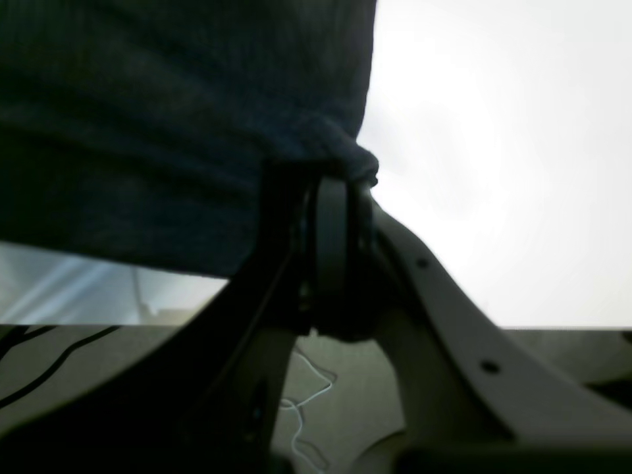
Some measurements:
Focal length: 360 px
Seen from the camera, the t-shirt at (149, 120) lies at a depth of 14 cm.
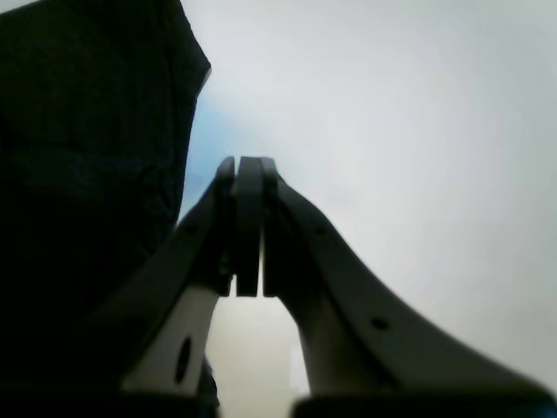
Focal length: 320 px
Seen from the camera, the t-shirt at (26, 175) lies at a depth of 16 cm.
